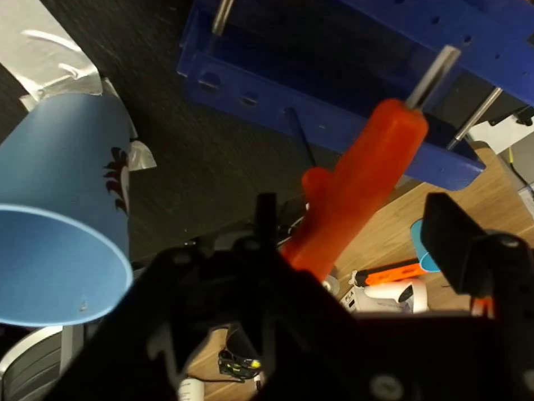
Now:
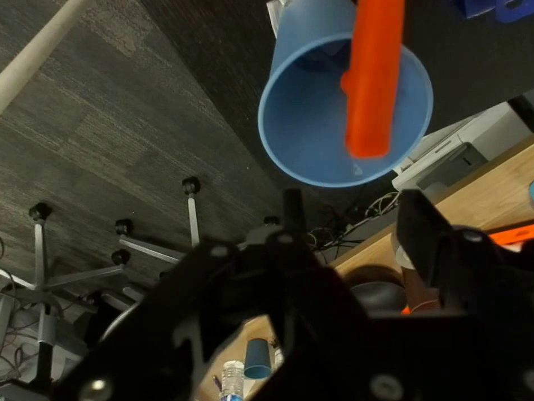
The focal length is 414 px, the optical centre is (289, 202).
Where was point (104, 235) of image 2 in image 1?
hidden
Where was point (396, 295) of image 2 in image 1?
hidden
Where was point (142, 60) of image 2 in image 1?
hidden
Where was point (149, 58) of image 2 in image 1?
hidden
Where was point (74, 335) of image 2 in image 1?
out of view
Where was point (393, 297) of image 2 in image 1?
hidden
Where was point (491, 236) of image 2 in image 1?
[379, 274]
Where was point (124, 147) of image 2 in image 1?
hidden
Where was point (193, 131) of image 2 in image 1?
hidden
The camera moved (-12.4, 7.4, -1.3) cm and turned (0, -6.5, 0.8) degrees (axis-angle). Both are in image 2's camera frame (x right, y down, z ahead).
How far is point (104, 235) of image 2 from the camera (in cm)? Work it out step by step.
Match in image 1: hidden, so can't triangulate
Depth ~ 164.3 cm
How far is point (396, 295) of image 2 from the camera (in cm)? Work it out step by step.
Match in image 1: hidden, so can't triangulate
Depth ~ 87.5 cm
